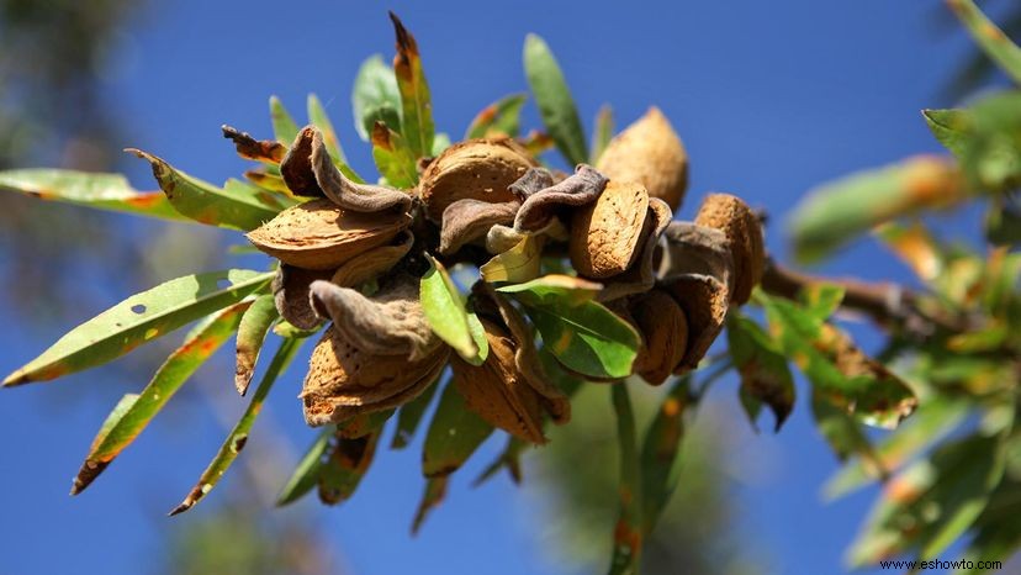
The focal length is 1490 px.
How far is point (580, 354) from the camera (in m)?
0.318
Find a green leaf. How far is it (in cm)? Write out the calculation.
Position in the image: (155, 392)
Edges: (72, 494), (242, 301)
Apparent size = sqrt((242 - 72)^2 + (494 - 301)^2) = 257 px
True size: about 5.7 cm
Depth = focal length * true size / apparent size = 1490 * 5.7 / 257 = 33.0 cm
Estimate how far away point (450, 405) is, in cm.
35.3
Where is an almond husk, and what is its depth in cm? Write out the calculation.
Position in the image: (324, 233)
Edges: (250, 241), (410, 223)
Apparent size = sqrt((410 - 250)^2 + (241 - 223)^2) = 161 px
True size: about 3.3 cm
Depth = focal length * true size / apparent size = 1490 * 3.3 / 161 = 30.5 cm
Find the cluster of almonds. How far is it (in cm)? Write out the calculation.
Position in the image: (486, 227)
Edges: (275, 283), (760, 246)
Apparent size = sqrt((760 - 275)^2 + (283 - 246)^2) = 486 px
True size: about 10.4 cm
Depth = focal length * true size / apparent size = 1490 * 10.4 / 486 = 31.9 cm
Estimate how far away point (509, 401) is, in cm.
32.0
